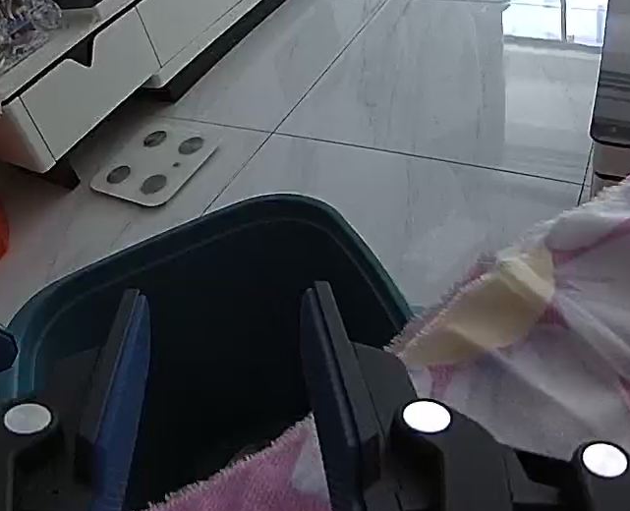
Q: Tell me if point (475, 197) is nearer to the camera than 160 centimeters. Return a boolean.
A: true
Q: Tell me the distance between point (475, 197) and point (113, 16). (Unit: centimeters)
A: About 97.4 centimeters, straight-line.
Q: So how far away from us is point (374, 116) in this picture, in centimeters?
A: Roughly 136.6 centimeters from the viewpoint.
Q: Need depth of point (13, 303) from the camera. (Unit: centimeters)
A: The camera is 118.4 centimeters from point (13, 303).
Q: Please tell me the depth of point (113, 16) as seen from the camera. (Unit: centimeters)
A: About 136.6 centimeters from the camera.
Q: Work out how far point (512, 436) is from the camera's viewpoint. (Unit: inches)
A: I'd estimate 5.7 inches.
